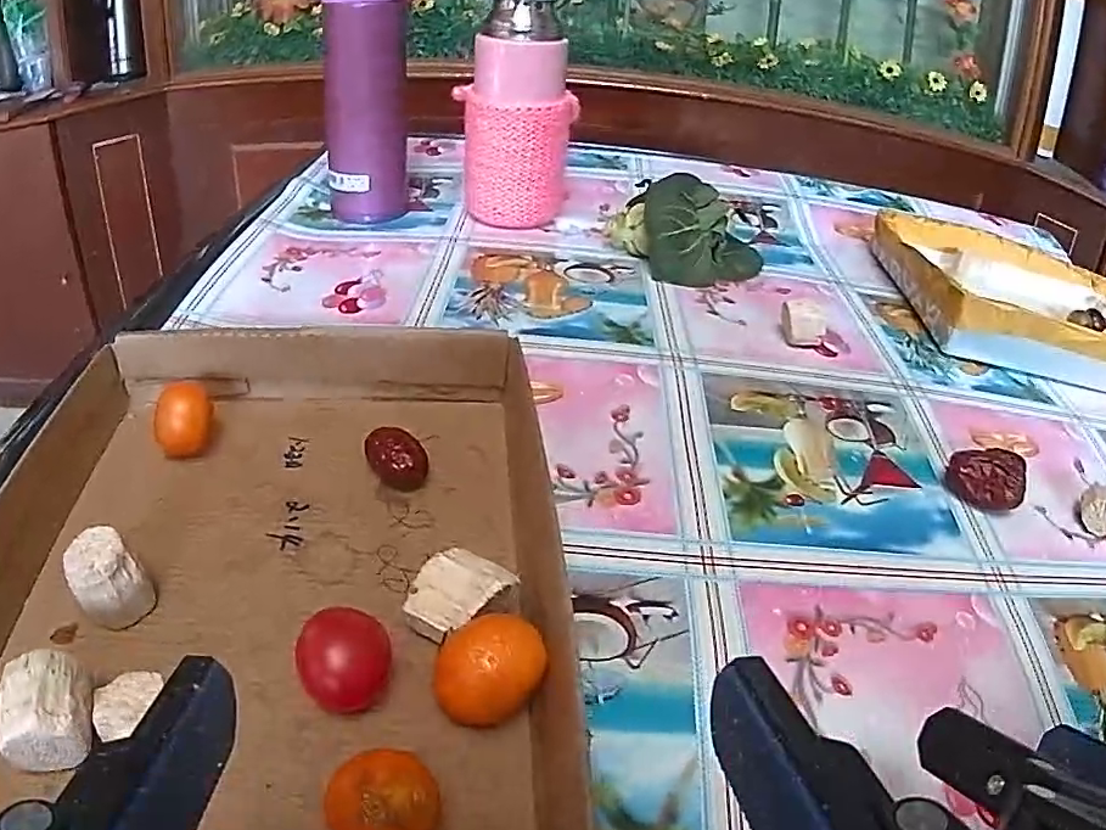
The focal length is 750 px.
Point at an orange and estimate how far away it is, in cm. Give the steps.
Pixel: (488, 667)
Edges: (434, 669), (545, 669)
Size in the image = 545 - 434 = 111 px
Actual size ~ 3.2 cm
Depth = focal length * actual size / size in the image = 750 * 3.2 / 111 = 21.6 cm
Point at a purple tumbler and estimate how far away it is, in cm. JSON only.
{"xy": [366, 3], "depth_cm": 45.3}
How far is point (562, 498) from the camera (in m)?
0.32
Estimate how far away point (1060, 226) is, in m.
1.17
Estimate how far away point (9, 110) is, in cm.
121.2
